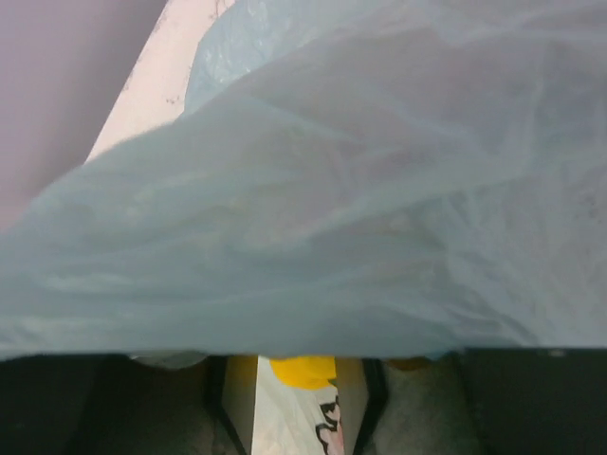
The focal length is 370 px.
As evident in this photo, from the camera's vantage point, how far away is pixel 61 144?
492mm

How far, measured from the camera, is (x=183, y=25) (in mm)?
376

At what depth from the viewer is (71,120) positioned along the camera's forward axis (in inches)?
18.91

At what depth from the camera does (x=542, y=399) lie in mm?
31

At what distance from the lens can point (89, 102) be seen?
47.8 centimetres

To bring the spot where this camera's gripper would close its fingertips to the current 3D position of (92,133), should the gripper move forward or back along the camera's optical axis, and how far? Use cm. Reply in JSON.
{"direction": "forward", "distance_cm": 35.6}

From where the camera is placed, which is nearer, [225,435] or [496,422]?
[496,422]

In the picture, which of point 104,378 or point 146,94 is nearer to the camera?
point 104,378

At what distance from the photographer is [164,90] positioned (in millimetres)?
382

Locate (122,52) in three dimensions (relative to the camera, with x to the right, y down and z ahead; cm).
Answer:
(-22.5, -22.1, 46.1)

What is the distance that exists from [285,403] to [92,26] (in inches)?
18.01

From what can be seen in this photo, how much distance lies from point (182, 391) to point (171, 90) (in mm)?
383

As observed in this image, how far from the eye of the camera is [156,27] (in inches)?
15.94

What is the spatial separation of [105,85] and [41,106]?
0.259 ft

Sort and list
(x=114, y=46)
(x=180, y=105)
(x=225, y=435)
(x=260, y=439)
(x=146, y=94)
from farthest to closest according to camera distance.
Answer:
(x=114, y=46)
(x=146, y=94)
(x=180, y=105)
(x=260, y=439)
(x=225, y=435)

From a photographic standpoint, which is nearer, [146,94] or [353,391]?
[353,391]

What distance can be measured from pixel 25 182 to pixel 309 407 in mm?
494

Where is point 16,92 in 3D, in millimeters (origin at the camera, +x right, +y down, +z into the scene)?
(-331, -158, 426)

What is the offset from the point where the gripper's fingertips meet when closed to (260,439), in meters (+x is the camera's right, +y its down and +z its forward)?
(-0.027, 0.129, 0.112)

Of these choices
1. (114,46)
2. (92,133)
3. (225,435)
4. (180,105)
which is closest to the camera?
(225,435)

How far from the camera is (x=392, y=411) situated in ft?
0.174

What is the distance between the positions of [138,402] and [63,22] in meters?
0.509

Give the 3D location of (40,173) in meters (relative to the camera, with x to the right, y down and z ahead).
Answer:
(-0.358, -0.075, 0.503)

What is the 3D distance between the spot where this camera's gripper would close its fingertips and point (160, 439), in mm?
106

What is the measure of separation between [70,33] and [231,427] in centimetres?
50.1

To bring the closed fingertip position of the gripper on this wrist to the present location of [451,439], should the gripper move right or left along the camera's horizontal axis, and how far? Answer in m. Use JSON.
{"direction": "right", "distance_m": 0.016}

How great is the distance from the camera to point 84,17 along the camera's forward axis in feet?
1.365
